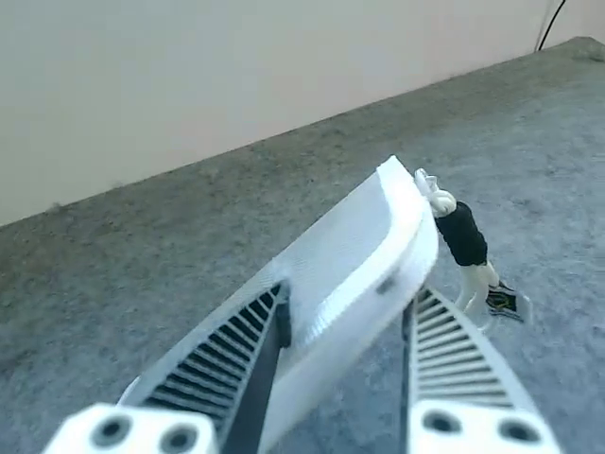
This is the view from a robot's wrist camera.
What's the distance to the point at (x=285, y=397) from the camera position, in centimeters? 12.3 centimeters
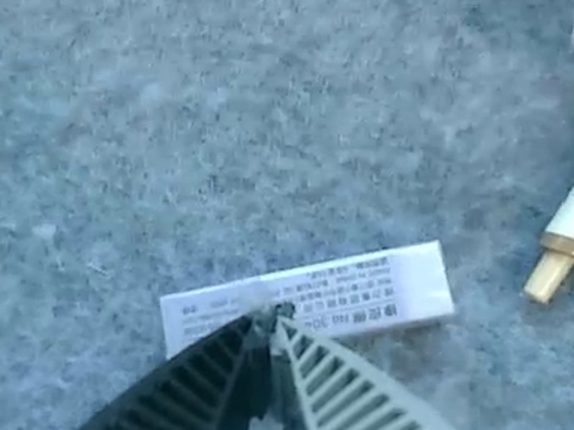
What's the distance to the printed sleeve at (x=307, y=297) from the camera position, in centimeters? 13.7 centimeters
